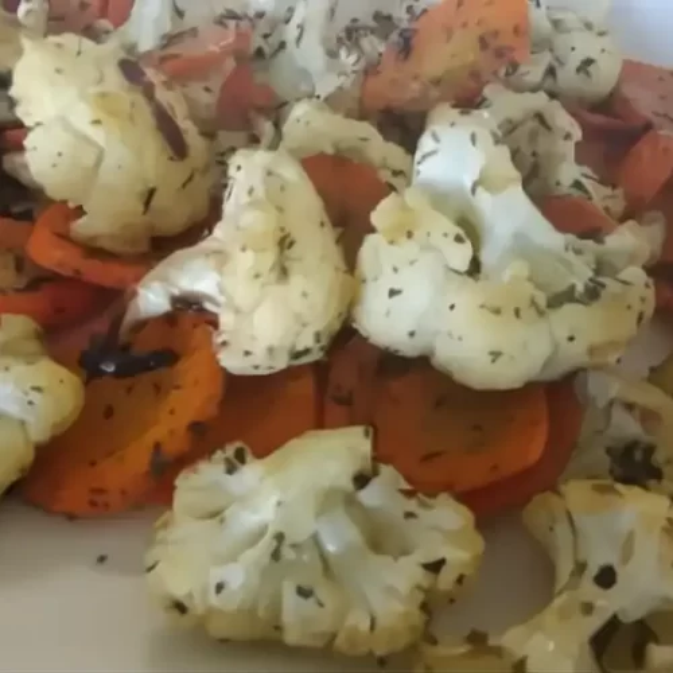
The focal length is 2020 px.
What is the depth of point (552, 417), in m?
0.316
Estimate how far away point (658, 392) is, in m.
0.321
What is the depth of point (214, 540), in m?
0.290
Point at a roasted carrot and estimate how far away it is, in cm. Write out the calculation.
Pixel: (131, 421)
Endpoints: (53, 510), (209, 327)
Span in pixels = sqrt((209 - 53)^2 + (510 - 327)^2) = 240 px
Actual span: about 3.7 cm
Distance = focal length * actual span / span in pixels = 2020 * 3.7 / 240 = 31.1 cm
